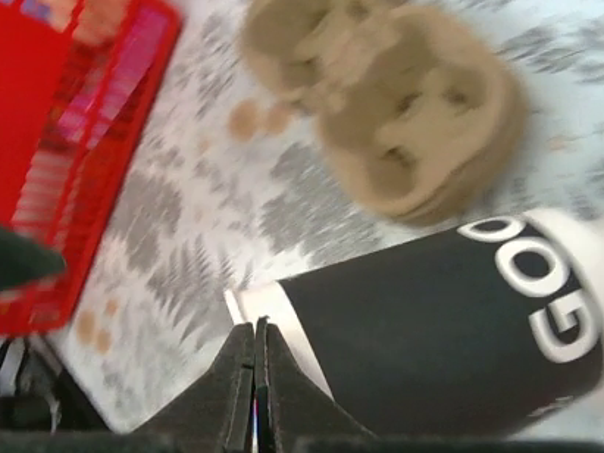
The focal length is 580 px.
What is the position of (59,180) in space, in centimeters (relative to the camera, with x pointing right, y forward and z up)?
(-24.1, 56.0, 4.6)

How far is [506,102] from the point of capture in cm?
28.7

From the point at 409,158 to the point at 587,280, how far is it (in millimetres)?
194

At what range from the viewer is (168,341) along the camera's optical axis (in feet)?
1.746

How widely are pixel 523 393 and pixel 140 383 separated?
456 mm

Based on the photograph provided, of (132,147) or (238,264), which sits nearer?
(238,264)

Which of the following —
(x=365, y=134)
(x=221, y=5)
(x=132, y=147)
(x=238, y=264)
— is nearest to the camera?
(x=365, y=134)

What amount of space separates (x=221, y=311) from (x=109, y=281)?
0.181m

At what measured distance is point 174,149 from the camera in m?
0.571

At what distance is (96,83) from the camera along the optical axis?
21.45 inches

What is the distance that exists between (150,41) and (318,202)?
261 mm

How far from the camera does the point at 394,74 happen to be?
35.4 centimetres

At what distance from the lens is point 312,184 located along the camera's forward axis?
0.450 meters

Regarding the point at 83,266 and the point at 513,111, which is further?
the point at 83,266

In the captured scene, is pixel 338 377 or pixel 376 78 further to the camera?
pixel 376 78

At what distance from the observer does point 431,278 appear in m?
0.171

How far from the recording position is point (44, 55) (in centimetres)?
49.6

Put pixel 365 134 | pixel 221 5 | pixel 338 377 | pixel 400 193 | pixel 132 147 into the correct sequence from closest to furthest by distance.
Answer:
pixel 338 377
pixel 400 193
pixel 365 134
pixel 221 5
pixel 132 147

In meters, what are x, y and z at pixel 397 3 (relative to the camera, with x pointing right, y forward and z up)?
(0.057, 0.362, 0.134)

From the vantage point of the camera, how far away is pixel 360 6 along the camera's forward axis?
1.266 feet

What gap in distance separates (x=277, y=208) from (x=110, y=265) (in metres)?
0.241

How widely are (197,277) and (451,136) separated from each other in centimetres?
27.0

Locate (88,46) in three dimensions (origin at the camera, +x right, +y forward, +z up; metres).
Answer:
(-0.195, 0.523, 0.164)
